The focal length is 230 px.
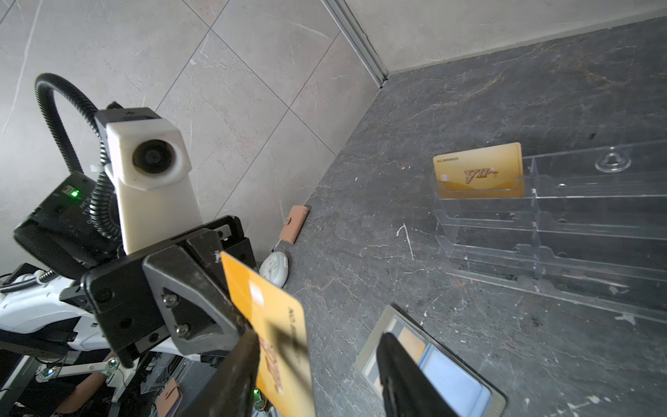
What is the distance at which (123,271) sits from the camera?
13.3 cm

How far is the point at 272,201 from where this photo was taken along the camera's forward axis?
75.3 cm

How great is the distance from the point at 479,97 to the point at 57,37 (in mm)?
817

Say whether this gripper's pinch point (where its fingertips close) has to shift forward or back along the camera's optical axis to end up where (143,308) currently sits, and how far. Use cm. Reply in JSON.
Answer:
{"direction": "forward", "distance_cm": 4.5}

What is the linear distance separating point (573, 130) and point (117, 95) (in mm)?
819

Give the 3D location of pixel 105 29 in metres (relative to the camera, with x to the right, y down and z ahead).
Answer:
(-0.440, -0.342, 0.476)

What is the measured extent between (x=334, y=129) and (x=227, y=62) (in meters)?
0.348

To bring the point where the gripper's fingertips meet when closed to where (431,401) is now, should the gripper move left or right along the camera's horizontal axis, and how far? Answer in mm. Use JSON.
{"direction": "right", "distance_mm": 28}

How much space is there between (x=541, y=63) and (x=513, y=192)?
0.290m

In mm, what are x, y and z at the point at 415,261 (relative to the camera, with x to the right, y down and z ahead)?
(151, 80, 376)

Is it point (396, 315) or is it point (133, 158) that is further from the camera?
point (396, 315)

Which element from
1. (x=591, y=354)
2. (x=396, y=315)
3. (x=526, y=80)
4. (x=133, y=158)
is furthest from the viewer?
(x=526, y=80)

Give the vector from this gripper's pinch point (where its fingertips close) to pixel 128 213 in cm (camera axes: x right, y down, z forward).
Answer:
(-11.1, -4.8, 3.8)

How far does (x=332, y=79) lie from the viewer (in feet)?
2.351

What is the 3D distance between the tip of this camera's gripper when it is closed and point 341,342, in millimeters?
348

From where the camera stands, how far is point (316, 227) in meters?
0.614

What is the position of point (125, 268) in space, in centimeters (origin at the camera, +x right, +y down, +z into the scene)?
(-11.1, 3.2, 13.3)

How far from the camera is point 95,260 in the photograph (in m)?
0.180

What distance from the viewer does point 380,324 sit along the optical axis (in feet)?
1.160

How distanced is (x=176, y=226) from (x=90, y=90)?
0.569m

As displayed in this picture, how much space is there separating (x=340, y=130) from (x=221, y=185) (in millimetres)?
409

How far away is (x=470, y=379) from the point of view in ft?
0.857

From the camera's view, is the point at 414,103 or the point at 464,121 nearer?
the point at 464,121

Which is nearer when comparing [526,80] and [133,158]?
[133,158]

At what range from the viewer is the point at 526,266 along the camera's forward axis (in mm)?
276

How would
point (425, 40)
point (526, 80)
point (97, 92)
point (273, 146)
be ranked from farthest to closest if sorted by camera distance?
point (273, 146) > point (425, 40) > point (97, 92) > point (526, 80)

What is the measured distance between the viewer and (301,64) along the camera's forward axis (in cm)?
66.4
